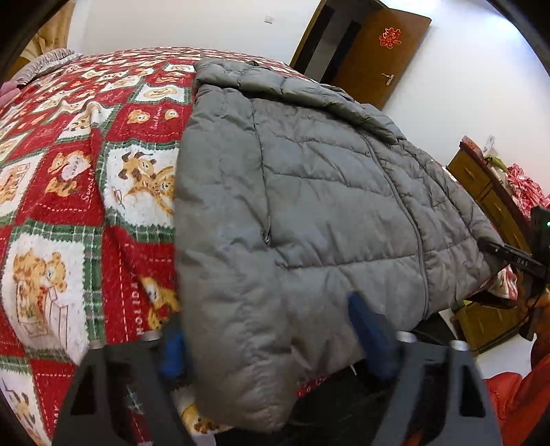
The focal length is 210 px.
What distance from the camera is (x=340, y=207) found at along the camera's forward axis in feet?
0.550

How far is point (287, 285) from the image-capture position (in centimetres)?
11.5

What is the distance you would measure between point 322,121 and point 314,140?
7.2 centimetres

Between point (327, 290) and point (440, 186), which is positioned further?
point (440, 186)

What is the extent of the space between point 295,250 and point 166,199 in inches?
3.68

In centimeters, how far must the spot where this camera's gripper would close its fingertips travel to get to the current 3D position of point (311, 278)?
2.4

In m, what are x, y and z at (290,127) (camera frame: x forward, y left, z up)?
(0.215, -0.016, 0.122)

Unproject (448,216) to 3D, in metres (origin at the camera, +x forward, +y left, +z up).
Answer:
(0.241, -0.258, 0.031)

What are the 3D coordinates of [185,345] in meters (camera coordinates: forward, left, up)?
(0.072, 0.037, -0.044)

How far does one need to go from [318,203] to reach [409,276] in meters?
0.106

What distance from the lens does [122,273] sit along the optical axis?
0.096 metres

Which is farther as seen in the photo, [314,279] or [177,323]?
[314,279]

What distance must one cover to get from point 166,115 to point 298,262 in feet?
0.687

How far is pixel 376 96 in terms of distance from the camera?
5.496ft

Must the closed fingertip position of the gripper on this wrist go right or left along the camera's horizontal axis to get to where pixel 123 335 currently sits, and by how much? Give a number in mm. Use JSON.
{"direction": "left", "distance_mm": 78}

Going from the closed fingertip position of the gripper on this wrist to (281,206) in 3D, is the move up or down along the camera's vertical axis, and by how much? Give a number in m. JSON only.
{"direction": "up", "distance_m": 0.056}

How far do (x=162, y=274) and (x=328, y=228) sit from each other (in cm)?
11.4

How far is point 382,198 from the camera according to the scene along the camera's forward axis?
0.666ft

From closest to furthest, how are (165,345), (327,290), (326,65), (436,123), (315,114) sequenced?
(165,345) < (327,290) < (315,114) < (436,123) < (326,65)

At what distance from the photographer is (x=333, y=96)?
10.48 inches

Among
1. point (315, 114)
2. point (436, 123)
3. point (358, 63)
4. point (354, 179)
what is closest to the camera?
point (354, 179)

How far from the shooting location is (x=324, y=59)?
280.6cm

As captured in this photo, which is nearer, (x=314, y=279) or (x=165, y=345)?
(x=165, y=345)

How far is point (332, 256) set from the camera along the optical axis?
0.140 m

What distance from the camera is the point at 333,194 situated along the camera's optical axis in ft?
0.569

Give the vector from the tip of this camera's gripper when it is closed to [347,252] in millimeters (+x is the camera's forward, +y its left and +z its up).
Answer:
(16, -51, 23)

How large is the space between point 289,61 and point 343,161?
2304 mm
